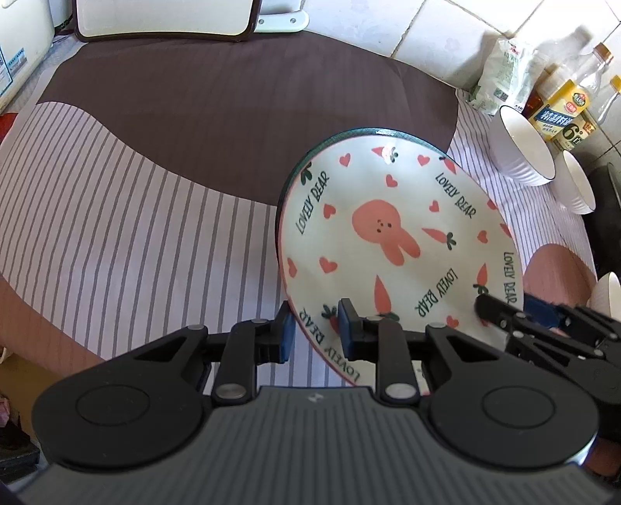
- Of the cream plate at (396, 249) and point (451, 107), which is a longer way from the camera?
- That's point (451, 107).
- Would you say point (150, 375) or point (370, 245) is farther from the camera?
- I think point (370, 245).
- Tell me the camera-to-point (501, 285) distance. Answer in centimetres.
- 18.7 centimeters or so.
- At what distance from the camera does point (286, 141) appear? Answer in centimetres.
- It's roughly 25.3 centimeters from the lens.
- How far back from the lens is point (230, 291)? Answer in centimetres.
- Roughly 19.6 centimeters from the viewpoint.
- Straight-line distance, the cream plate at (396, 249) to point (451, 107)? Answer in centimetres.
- Close to 29.6 centimeters.
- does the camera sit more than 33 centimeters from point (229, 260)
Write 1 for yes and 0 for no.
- 0
